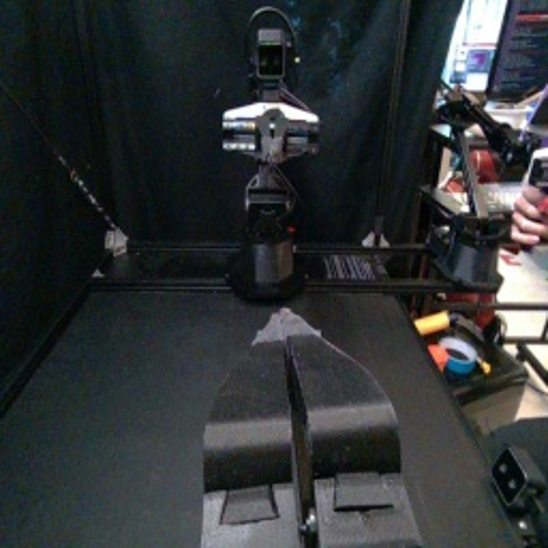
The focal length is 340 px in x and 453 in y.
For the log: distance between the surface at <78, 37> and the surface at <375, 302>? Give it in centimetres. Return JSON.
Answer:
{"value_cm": 85.3}
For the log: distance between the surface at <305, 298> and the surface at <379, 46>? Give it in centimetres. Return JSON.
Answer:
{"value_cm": 52.8}
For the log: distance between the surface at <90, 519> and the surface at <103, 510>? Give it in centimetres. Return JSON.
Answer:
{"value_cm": 1.5}
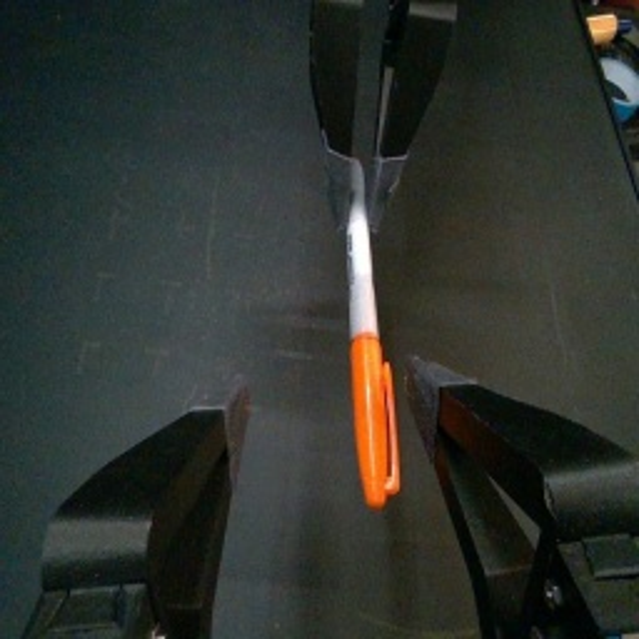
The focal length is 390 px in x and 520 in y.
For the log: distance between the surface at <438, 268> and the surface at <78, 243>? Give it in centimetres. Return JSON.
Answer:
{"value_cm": 27.4}
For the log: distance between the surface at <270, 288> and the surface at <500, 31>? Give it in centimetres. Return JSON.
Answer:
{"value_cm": 36.0}
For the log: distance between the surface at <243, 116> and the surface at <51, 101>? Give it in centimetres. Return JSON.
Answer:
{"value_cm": 16.2}
